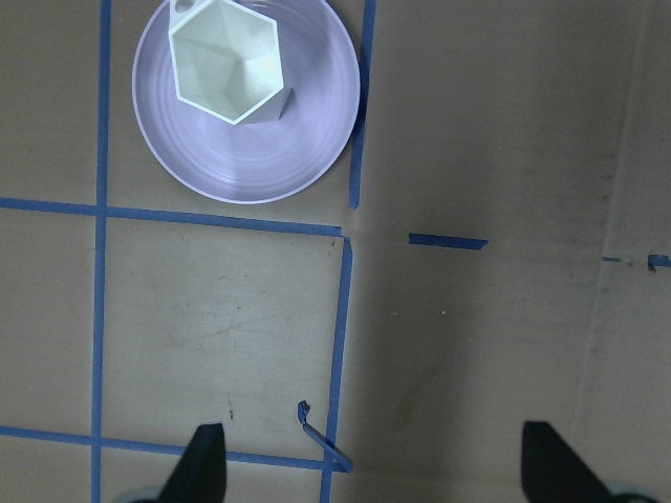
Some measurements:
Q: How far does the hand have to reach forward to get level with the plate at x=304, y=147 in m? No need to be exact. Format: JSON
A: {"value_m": 0.30}
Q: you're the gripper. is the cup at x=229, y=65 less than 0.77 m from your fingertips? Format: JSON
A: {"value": true}
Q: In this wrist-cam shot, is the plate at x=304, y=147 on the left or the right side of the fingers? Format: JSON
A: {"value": "left"}
